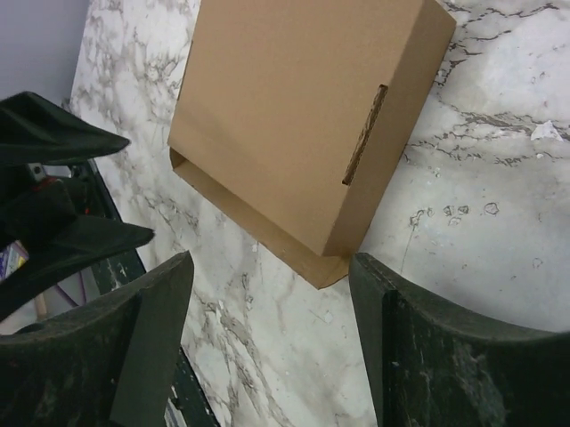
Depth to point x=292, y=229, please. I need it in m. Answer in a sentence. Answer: The camera is 0.200 m from point x=292, y=229.
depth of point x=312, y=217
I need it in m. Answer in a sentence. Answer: It's roughly 0.190 m from the lens.
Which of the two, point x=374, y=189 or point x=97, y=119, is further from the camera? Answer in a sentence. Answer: Point x=97, y=119 is further away.
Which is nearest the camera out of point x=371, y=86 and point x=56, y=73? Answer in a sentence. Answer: Point x=371, y=86 is in front.
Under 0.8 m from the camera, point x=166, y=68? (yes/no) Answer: Yes
